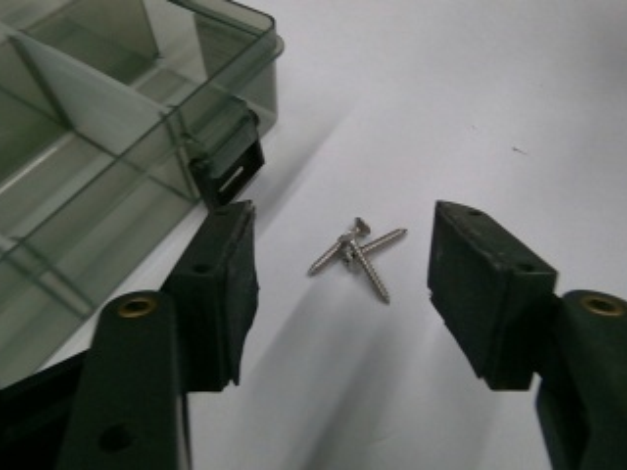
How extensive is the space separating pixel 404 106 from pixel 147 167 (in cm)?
10.8

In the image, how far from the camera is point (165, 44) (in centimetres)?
17.2

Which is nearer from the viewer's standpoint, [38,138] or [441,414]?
[441,414]

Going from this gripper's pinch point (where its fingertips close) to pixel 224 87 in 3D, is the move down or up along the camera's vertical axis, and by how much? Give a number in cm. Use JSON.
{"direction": "up", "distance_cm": 4.5}

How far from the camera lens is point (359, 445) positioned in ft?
0.359

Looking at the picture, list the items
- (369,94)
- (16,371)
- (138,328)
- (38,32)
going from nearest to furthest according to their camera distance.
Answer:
(138,328) < (16,371) < (38,32) < (369,94)

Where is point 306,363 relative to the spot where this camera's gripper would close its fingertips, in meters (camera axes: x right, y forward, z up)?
(-0.012, 0.009, -0.034)

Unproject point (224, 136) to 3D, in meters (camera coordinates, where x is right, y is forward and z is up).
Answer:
(-0.026, 0.123, 0.029)

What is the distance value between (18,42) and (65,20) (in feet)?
0.063

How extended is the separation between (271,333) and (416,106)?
0.111m

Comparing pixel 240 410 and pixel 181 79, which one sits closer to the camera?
pixel 240 410

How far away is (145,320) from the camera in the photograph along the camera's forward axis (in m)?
0.063

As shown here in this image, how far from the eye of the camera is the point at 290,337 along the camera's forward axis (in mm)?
124

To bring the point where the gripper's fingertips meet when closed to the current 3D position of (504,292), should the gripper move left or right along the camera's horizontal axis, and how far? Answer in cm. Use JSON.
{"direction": "right", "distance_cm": 2.1}

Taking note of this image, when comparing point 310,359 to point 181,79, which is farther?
point 181,79

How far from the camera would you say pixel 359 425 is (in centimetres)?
11.2

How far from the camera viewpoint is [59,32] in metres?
0.142

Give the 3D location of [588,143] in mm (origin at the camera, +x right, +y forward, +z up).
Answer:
(109, 166, 36)

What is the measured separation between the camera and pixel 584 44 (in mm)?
200

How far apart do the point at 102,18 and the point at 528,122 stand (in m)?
0.167

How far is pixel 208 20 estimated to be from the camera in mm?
149

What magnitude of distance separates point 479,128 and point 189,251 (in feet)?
0.450

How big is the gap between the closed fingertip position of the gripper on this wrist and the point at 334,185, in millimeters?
46

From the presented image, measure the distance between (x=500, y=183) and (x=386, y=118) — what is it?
5.1cm

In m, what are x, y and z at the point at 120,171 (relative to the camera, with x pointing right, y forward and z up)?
(-0.047, 0.104, 0.016)

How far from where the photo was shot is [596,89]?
0.183 metres

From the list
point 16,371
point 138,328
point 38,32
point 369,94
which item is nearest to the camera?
point 138,328
